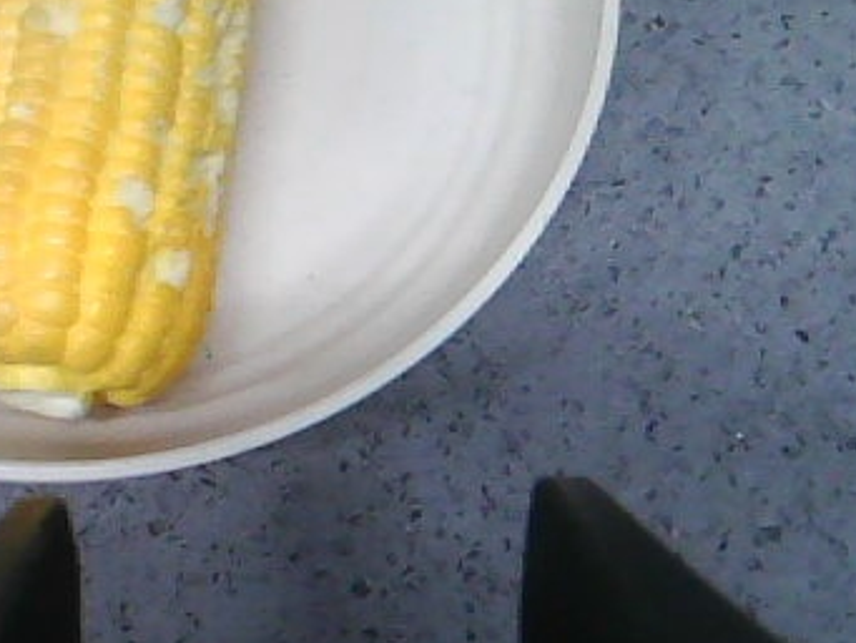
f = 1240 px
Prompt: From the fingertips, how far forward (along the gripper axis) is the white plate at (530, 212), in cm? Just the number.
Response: 9.3

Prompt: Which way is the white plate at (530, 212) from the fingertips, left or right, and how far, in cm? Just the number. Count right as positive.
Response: 4.0

